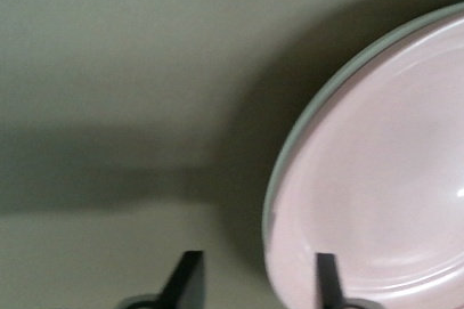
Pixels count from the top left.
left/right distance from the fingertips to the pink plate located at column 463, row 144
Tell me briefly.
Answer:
That's 3.9 inches right.
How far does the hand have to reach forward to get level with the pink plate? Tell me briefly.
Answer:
About 2.3 inches, forward only.
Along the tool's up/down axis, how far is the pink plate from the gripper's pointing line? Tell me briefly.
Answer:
That's 1.9 inches up, gripper frame.
